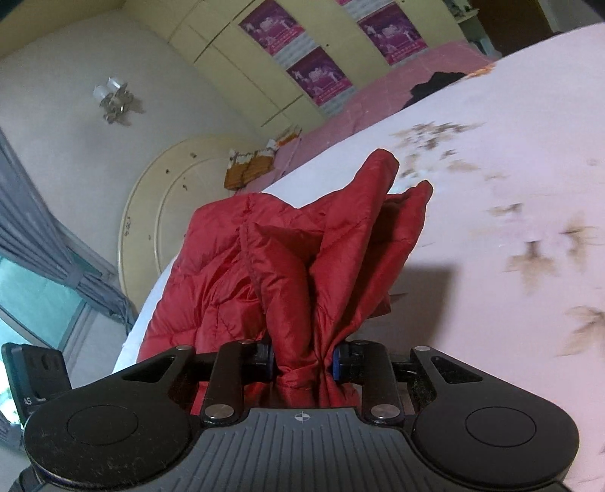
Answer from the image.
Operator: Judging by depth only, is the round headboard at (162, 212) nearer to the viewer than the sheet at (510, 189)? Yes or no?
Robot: no
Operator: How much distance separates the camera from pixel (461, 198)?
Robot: approximately 27.4 cm
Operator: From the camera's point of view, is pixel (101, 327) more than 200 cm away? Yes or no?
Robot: no
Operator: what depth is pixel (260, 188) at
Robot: approximately 177.2 cm
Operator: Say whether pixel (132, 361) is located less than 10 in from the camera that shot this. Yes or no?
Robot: no
